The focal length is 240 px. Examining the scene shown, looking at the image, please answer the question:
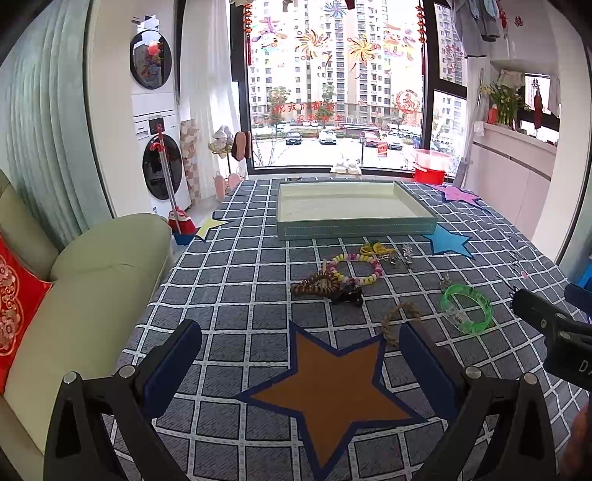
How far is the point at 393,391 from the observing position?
16.3 centimetres

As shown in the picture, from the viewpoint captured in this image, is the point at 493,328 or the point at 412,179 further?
the point at 412,179

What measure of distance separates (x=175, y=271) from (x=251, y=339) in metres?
0.180

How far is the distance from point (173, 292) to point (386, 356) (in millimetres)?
271

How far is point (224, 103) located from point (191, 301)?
81.37 inches

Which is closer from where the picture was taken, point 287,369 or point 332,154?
point 287,369

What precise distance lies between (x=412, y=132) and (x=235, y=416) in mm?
2474

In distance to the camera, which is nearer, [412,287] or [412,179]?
[412,287]

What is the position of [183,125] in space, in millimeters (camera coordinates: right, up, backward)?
(-928, 967, -1635)

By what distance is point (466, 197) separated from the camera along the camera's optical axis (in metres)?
0.572

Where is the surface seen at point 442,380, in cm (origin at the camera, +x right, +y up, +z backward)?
(5.0, -4.7, -5.9)

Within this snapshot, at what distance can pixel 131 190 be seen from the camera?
87.4 centimetres

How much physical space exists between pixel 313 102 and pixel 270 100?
15.35 inches

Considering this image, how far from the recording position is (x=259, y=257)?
13.59 inches

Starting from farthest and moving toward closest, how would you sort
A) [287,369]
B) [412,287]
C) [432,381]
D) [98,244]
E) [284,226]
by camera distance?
[98,244] → [284,226] → [412,287] → [287,369] → [432,381]

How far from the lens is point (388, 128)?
1969 millimetres

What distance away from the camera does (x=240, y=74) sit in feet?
5.649

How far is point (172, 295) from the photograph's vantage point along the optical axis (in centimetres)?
27.7

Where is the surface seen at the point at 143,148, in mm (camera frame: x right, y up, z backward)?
(-983, 610, -1219)

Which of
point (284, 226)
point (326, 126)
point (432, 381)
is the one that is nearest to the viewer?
point (432, 381)

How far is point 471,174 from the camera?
178.8cm

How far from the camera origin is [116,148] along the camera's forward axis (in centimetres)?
73.8

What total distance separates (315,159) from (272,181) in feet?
5.526
